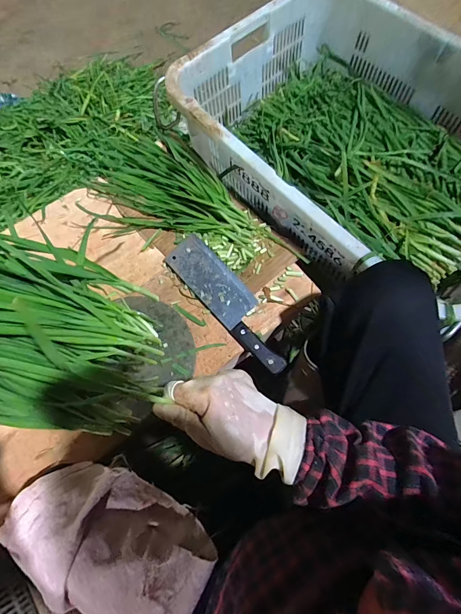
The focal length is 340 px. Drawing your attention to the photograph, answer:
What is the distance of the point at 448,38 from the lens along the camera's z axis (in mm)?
604

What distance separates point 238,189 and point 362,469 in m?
0.55

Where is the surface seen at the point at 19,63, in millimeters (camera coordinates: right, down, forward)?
(-692, -799, 1105)

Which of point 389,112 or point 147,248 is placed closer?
point 147,248

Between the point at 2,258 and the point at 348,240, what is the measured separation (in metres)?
0.42

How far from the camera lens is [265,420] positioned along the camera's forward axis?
0.34 meters

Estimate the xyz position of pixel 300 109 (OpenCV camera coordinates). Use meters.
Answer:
(0.153, -0.430, 0.734)

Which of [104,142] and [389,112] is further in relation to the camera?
[104,142]

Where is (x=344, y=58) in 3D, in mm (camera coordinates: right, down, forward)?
(255, -557, 755)

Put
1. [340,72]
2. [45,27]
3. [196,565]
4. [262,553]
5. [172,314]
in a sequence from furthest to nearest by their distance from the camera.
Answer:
[45,27] → [340,72] → [172,314] → [196,565] → [262,553]

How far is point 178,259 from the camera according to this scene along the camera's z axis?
57.9 cm

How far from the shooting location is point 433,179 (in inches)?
23.79

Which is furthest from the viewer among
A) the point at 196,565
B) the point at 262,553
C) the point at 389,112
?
the point at 389,112

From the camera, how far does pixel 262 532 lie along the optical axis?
0.36 meters

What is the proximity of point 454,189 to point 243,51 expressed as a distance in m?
0.49

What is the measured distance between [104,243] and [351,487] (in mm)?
537

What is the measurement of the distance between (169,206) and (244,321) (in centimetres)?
25.2

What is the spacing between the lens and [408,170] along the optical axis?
23.91 inches

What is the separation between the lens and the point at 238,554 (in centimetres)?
36.2

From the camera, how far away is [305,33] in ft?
2.45

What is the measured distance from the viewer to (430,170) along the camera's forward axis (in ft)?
2.00

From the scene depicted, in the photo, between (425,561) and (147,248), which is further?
(147,248)

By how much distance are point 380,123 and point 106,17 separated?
1.08 meters
